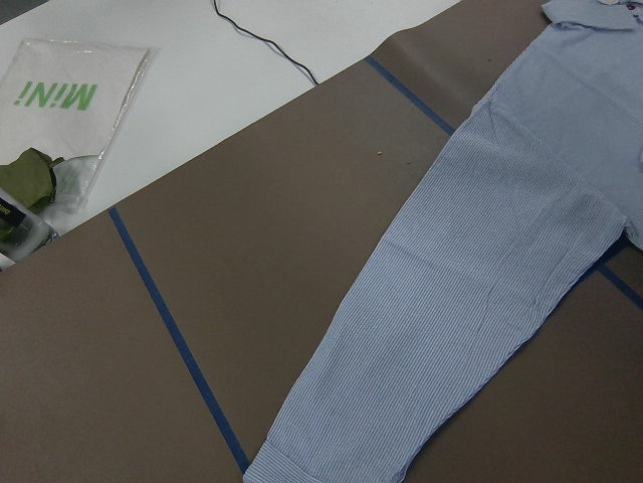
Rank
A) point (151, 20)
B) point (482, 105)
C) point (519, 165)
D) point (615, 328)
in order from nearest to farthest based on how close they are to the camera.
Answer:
point (615, 328) → point (519, 165) → point (482, 105) → point (151, 20)

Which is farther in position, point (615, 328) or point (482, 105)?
point (482, 105)

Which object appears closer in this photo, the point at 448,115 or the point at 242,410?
the point at 242,410

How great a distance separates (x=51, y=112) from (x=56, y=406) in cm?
57.1

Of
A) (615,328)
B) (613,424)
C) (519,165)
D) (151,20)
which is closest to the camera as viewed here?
(613,424)

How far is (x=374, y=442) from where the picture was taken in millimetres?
425

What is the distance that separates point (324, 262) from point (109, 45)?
2.251 feet

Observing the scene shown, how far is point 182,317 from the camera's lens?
508 millimetres

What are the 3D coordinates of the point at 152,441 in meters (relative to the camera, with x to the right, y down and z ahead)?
(-0.164, 0.191, 0.452)

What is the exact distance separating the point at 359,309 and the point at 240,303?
0.129 meters

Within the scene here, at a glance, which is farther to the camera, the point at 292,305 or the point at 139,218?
the point at 139,218

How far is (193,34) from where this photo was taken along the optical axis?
0.885 m

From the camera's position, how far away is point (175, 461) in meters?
0.441

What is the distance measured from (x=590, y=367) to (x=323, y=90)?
1.499 feet

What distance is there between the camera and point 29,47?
0.919 meters

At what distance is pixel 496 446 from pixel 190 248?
1.244ft

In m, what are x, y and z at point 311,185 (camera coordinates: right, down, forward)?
(-0.012, -0.071, 0.567)

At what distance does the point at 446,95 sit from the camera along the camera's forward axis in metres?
0.607

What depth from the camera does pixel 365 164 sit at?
57.3 centimetres

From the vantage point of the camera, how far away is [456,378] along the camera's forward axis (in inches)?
17.47

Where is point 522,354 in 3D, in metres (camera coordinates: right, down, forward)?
(0.193, 0.106, 0.449)

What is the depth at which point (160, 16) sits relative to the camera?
0.921 meters

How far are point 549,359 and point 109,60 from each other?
877mm
